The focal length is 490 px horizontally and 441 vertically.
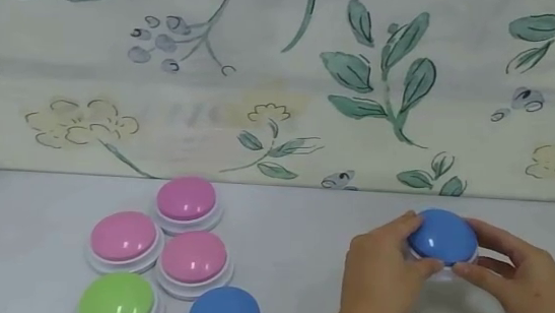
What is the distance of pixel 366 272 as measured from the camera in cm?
44.5

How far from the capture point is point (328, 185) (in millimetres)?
676

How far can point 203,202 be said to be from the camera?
0.623 m

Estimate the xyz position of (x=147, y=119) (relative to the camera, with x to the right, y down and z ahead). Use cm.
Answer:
(-15.8, -5.0, 59.6)

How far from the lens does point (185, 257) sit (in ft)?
1.869

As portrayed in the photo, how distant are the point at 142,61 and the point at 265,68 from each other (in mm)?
134

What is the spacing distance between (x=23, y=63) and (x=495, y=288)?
1.805 ft

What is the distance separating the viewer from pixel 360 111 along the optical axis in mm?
579

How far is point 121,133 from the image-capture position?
612mm

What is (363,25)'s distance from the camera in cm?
48.7

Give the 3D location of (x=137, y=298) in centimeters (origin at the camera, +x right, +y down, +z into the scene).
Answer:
(-14.3, 16.0, 52.2)

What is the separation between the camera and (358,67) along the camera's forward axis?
1.717 ft

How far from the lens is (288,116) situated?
0.588 metres

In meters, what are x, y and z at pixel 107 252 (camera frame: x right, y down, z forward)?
(-0.192, 0.119, 0.569)
